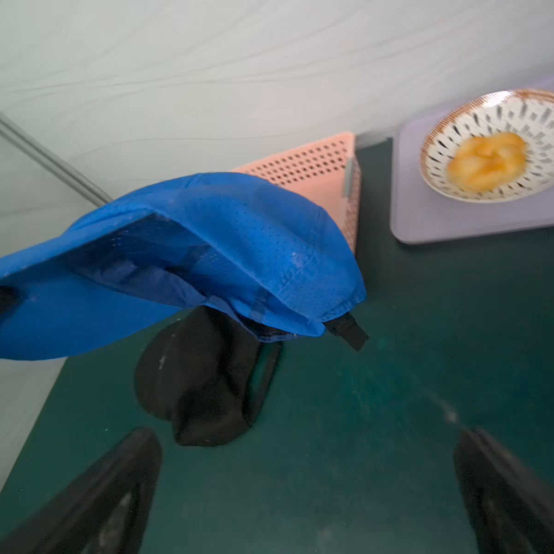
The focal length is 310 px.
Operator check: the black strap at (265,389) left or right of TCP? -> Left.
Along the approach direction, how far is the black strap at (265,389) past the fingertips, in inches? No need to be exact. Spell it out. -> Ten inches.
